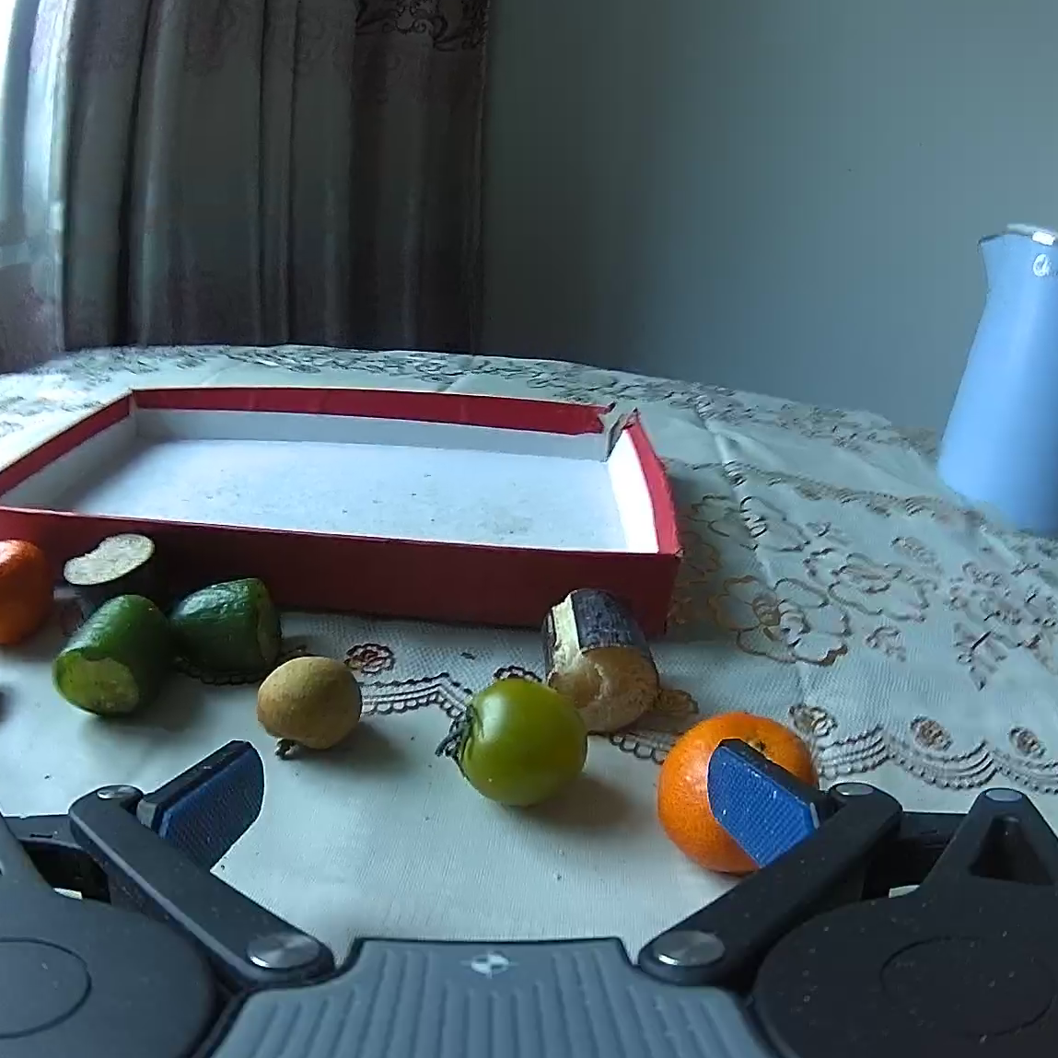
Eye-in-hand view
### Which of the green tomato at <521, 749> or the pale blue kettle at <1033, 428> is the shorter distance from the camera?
green tomato

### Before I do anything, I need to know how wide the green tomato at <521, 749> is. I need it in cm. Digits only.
3.3

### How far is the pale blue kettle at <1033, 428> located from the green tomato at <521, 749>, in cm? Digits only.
47.7

